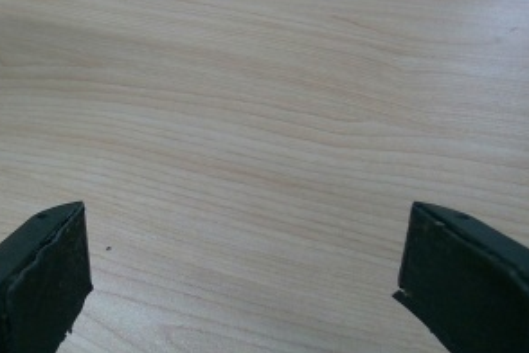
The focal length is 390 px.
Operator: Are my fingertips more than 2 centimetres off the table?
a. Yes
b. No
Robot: a
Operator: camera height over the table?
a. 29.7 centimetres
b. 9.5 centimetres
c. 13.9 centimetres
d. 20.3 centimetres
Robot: c
